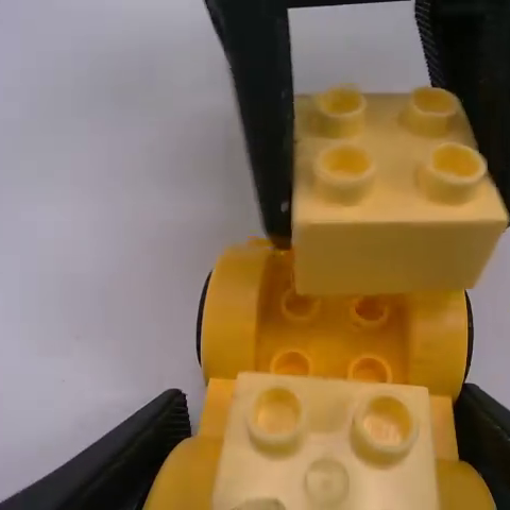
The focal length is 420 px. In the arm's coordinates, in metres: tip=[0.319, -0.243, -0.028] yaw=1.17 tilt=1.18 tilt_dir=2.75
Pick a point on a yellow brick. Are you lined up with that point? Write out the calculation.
Yellow brick: pixel (325, 468)
Where the gripper would land, going straight down: (320, 409)
Offset right in the picture ≈ 0.001 m
Offset up in the picture ≈ -0.021 m
Picture right, in the arm's axes = (cos(yaw), sin(yaw)) = (cos(1.17), sin(1.17)) = (0.390, 0.921)
Picture up, in the arm's axes = (-sin(yaw), cos(yaw)) = (-0.921, 0.390)
Move = offset right × picture right + offset up × picture up = 0.001 × (0.390, 0.921) + (-0.021) × (-0.921, 0.390) = (0.020, -0.007) m
New position = tip + move = (0.319, -0.243) + (0.020, -0.007) = (0.339, -0.250) m
Length of the move = √(0.020² + (-0.007)²) = 0.021 m
Lined up (within 0.02 m)? 0.021 ≥ 0.02, so no
